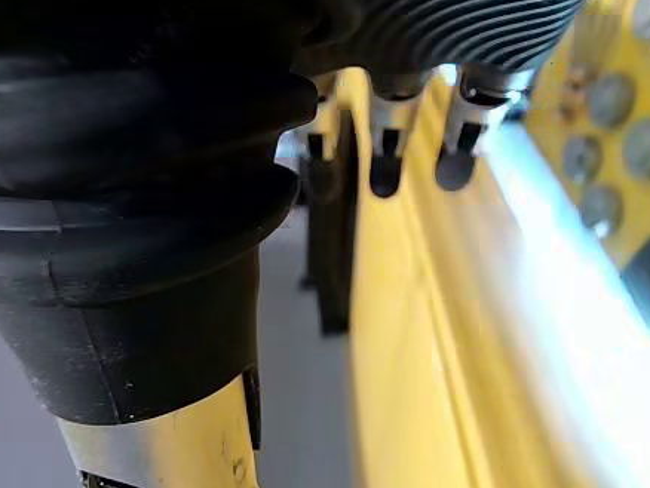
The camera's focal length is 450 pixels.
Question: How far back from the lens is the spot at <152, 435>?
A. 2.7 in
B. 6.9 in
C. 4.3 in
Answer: A

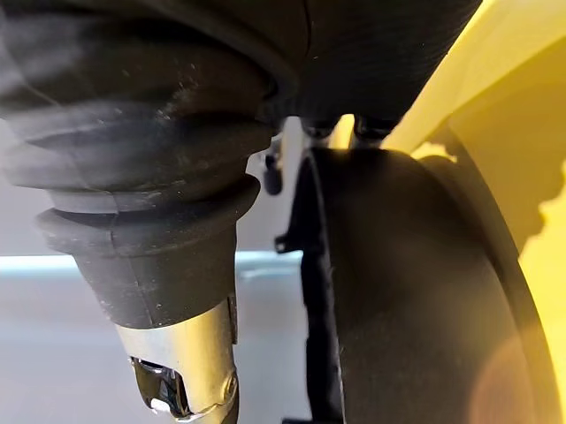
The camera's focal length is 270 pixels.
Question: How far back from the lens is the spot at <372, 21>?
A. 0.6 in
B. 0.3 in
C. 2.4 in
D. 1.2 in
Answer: C

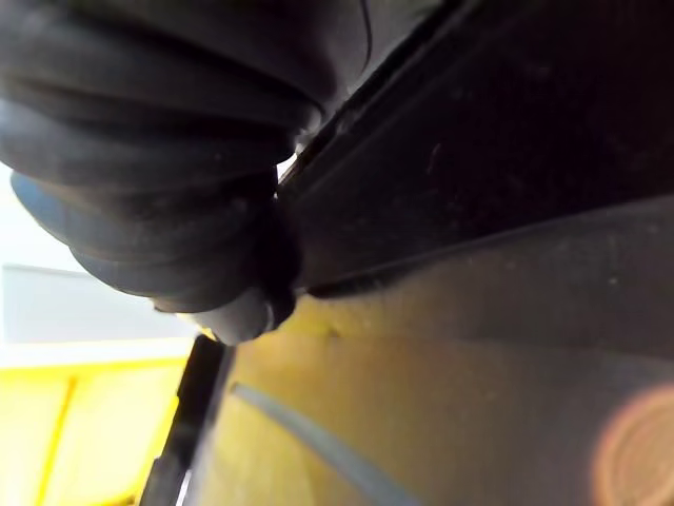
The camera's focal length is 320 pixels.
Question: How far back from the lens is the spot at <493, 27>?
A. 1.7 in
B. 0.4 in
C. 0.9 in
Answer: A

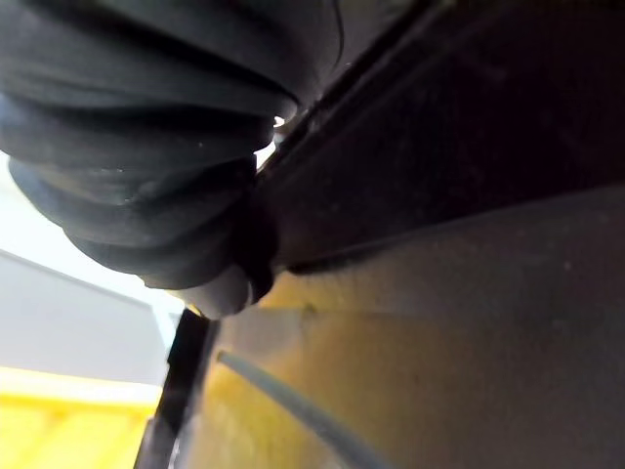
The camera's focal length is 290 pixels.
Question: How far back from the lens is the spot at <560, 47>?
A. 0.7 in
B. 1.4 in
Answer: B

